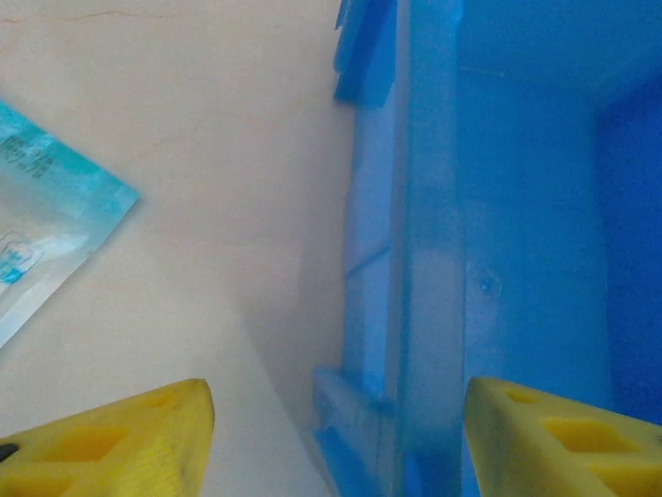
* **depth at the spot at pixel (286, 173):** 7 inches
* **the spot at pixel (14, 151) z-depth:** 6 inches
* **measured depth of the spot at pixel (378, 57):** 6 inches
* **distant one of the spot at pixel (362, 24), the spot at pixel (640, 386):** the spot at pixel (640, 386)
